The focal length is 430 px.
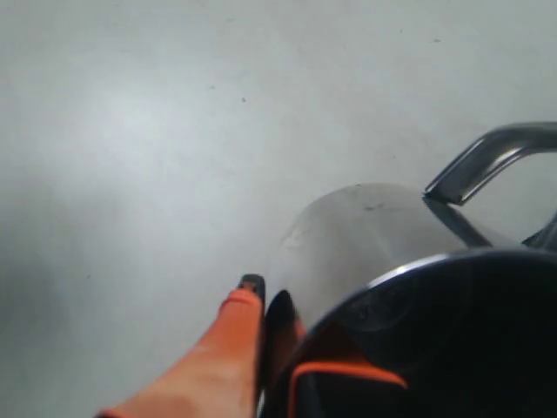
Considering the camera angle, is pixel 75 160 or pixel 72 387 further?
pixel 75 160

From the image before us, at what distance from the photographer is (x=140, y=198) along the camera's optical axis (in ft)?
1.011

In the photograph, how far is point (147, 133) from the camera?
1.095ft

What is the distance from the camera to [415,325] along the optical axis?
0.148 metres

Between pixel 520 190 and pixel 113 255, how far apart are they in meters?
0.307

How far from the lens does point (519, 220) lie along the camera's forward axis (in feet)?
1.072

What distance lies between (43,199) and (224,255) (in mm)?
132

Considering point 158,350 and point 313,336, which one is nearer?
point 313,336

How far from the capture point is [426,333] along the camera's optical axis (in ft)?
0.480

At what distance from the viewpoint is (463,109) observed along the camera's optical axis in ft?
1.227

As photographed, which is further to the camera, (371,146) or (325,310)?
(371,146)

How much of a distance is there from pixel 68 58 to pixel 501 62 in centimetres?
38.6

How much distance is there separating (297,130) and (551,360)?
25.8cm

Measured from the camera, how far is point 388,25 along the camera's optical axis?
41.4 centimetres

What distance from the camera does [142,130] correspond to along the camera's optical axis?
335 mm

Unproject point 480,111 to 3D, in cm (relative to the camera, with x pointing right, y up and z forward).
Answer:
(17.6, 7.1, 37.5)

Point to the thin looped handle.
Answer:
(486, 157)

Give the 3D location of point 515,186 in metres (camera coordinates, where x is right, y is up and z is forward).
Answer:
(0.188, 0.004, 0.341)
